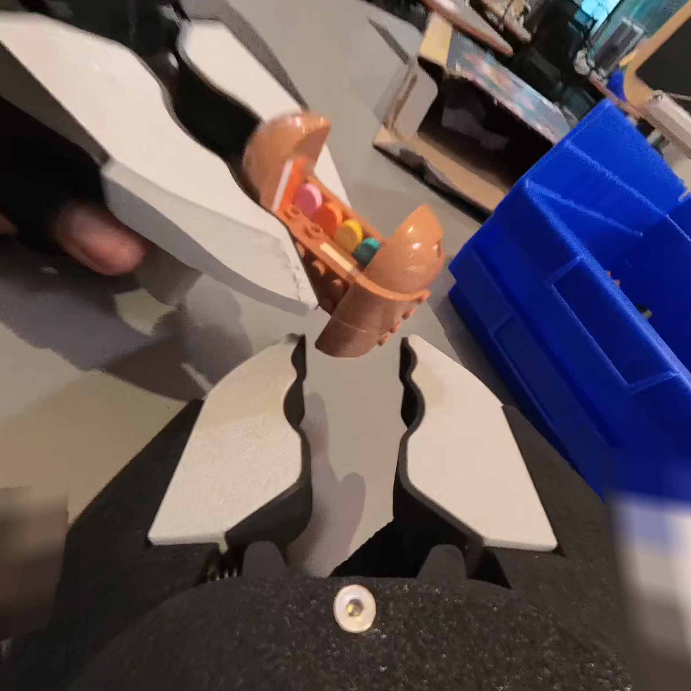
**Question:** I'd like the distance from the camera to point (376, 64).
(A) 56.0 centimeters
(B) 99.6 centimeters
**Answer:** A

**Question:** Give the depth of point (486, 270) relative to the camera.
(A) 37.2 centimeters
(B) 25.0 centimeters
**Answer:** B

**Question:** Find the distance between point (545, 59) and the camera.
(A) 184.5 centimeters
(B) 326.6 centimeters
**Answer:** B

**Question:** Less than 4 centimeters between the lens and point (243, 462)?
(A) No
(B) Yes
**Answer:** A

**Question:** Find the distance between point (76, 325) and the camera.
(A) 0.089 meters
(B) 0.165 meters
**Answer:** B

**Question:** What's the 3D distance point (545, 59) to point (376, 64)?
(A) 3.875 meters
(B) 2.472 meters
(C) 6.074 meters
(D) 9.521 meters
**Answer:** A

